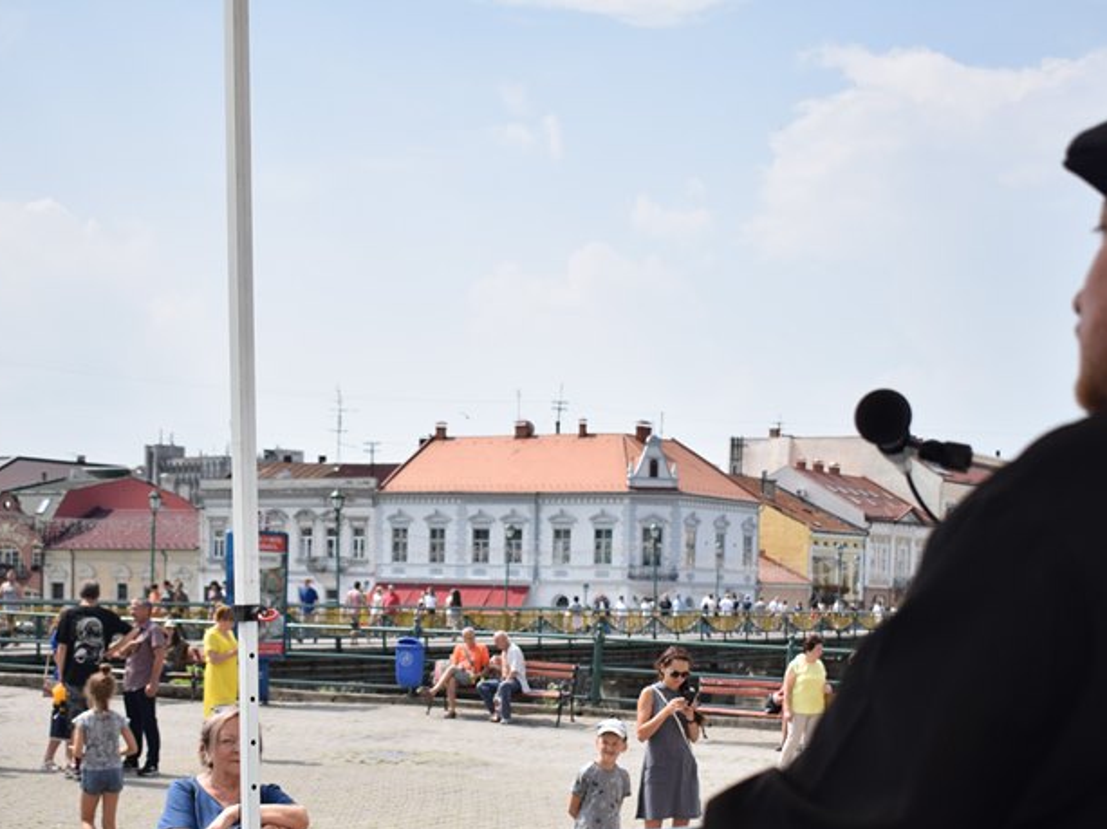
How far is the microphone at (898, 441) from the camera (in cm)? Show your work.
Edges: (865, 394), (965, 471)
Actual size across the line of sight ≈ 17.5 cm
Size in the image = √((965 - 865)² + (471 - 394)²) = 126 px
Focal length ≈ 1680 px
Depth = focal length × actual size / size in the image = 1680 × 17.5 / 126 = 233.3 cm
